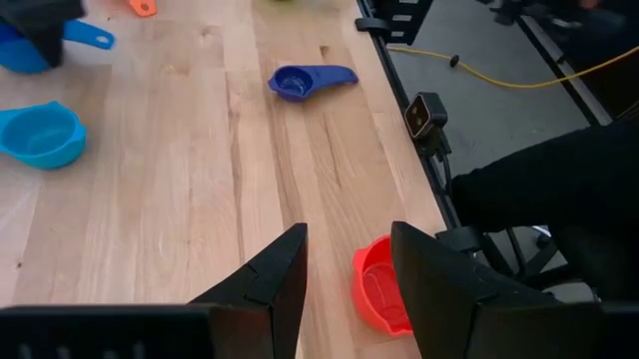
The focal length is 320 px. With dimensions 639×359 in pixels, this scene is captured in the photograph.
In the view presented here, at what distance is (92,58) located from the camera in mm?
409

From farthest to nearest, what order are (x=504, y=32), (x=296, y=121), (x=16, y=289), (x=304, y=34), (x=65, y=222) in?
(x=504, y=32)
(x=304, y=34)
(x=296, y=121)
(x=65, y=222)
(x=16, y=289)

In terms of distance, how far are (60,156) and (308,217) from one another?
0.826 feet

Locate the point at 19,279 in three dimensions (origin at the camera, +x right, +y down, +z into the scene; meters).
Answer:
(-0.261, 0.084, 0.276)

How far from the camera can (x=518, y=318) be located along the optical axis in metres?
0.048

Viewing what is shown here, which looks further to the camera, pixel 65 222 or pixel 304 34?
pixel 304 34

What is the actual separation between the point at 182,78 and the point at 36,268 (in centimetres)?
26.0

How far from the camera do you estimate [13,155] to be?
0.987 feet

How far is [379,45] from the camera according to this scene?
51.6 cm

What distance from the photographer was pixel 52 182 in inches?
12.68

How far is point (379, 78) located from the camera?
475 millimetres

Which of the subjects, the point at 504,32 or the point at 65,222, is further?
the point at 504,32

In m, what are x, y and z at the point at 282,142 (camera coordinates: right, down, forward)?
(-0.048, -0.049, 0.391)

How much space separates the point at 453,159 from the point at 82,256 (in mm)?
1487

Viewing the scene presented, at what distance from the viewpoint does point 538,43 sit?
208.8 cm

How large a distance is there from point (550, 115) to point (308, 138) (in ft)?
6.293

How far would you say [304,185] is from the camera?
0.366m

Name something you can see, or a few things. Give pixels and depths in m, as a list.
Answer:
- red cup [379, 289]: 0.318 m
